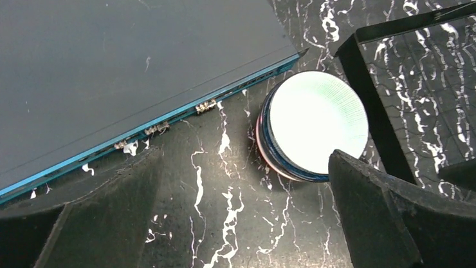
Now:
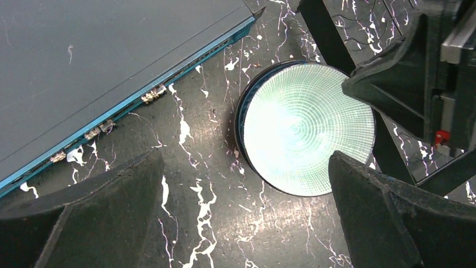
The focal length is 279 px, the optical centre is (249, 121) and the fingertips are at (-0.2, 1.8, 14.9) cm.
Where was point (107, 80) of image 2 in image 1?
[171, 89]
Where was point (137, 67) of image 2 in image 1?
[197, 81]
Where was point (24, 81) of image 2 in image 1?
[108, 80]
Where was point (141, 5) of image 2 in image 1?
[208, 34]
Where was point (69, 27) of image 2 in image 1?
[150, 43]
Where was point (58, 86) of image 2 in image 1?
[133, 87]
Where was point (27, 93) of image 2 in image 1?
[109, 89]
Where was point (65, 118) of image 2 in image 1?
[133, 114]
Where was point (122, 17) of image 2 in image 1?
[192, 41]
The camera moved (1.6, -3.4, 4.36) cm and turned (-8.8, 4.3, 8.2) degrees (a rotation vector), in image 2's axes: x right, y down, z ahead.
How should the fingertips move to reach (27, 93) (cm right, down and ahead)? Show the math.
Same point in image 1: (109, 89)
Lens distortion: small
With the camera's turn undone = (109, 89) rotated by (8.8, -4.3, -8.2) degrees = (71, 66)
Shift in x = 71 - 27 = 44 px
Pixels from centre = 71 - 249 = -178 px
Depth = (focal length * move right - pixels from centre * move ahead) / shift = (279 * 1.6 - (-178) * 4.36) / 44 = (446.4 - (-776.08)) / 44 = 1222.48 / 44 = 27.8 cm
Right of the camera: about -22.5 cm
Down from the camera: about -2.8 cm
From the fingertips = (right, down, depth) - fingertips = (-22.5, -2.8, 27.8) - (-0.2, 1.8, 14.9) = (-22.3, -4.6, 12.9) cm
Would the fingertips close on that exact spot? no
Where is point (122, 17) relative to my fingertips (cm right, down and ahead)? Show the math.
Same point in image 1: (192, 41)
Lens distortion: small
With the camera's turn undone = (192, 41) rotated by (8.8, -4.3, -8.2) degrees = (151, 1)
Shift in x = 151 - 122 = 29 px
Pixels from centre = 151 - 249 = -98 px
Depth = (focal length * move right - pixels from centre * move ahead) / shift = (279 * 1.6 - (-98) * 4.36) / 29 = (446.4 - (-427.28)) / 29 = 873.68 / 29 = 30.1 cm
Right of the camera: about -13.9 cm
Down from the camera: about -11.3 cm
From the fingertips = (right, down, depth) - fingertips = (-13.9, -11.3, 30.1) - (-0.2, 1.8, 14.9) = (-13.7, -13.1, 15.2) cm
Would the fingertips close on that exact spot? no
